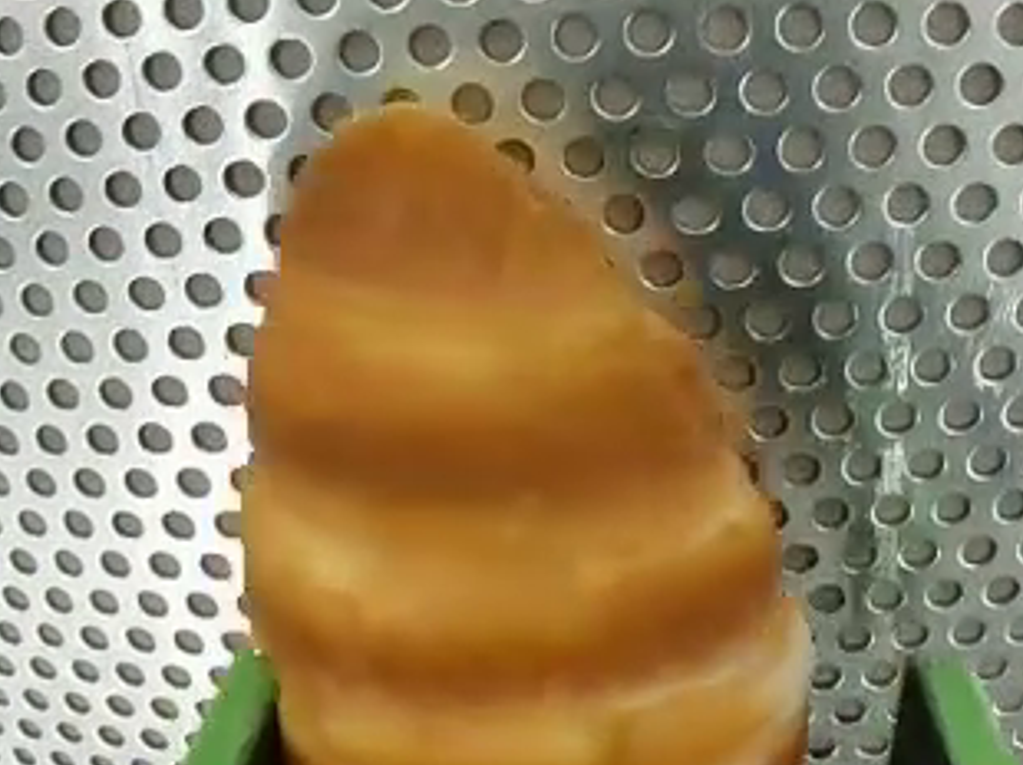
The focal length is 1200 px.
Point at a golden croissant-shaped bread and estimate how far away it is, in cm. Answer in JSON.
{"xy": [536, 644], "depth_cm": 11.0}
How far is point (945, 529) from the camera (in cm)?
15.1
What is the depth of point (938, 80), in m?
0.13
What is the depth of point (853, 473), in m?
0.15
